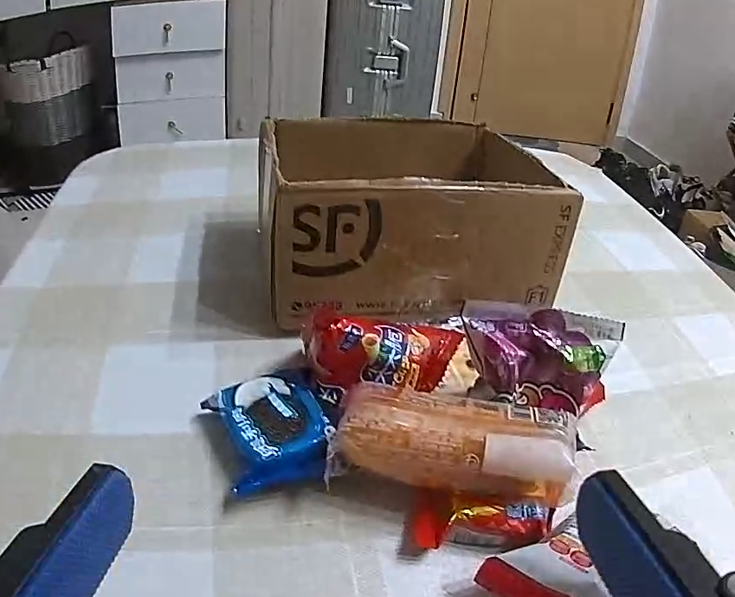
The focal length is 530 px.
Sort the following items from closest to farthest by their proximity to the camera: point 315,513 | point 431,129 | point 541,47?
point 315,513 → point 431,129 → point 541,47

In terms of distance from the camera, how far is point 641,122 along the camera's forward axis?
3.114 m

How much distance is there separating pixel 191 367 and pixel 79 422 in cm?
8.9

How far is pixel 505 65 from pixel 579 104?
2.051ft

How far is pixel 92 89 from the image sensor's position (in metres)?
1.811

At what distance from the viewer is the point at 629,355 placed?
16.54 inches

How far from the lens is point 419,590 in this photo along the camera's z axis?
239mm

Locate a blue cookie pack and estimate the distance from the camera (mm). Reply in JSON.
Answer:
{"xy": [269, 432], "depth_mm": 282}

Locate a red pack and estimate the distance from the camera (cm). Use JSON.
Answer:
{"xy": [381, 354], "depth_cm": 30.6}

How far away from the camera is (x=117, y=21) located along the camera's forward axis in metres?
1.573

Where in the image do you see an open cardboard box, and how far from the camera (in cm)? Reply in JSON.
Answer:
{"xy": [420, 233], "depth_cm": 35.3}

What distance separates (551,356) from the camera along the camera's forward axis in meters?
0.303

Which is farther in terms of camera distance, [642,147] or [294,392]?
[642,147]

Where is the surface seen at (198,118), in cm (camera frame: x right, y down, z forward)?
(-64.3, -69.7, 188.8)

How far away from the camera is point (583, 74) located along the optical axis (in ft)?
9.762

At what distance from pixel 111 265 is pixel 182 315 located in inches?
4.29

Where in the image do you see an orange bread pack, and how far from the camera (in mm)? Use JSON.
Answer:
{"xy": [450, 445], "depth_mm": 252}

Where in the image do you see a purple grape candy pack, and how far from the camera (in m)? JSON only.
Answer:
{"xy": [532, 358], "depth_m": 0.307}

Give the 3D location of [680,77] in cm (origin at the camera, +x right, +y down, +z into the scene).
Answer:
(193.2, -137.7, 266.0)

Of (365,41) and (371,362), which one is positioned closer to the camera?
(371,362)

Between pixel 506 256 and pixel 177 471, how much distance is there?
0.263 metres

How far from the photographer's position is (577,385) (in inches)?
11.79
